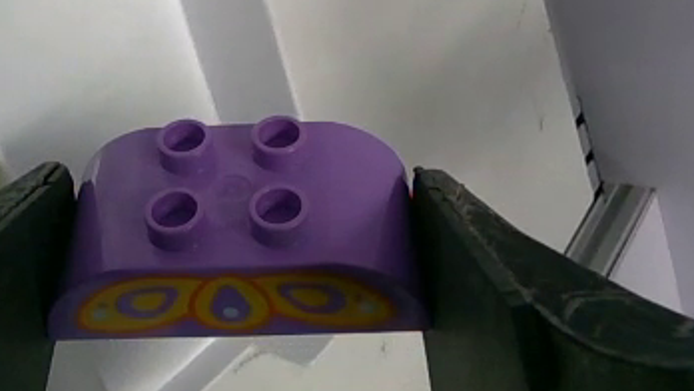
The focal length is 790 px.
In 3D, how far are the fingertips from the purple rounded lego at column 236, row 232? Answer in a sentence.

The separation between the fingertips and the purple rounded lego at column 236, row 232 measures 1.2 in.

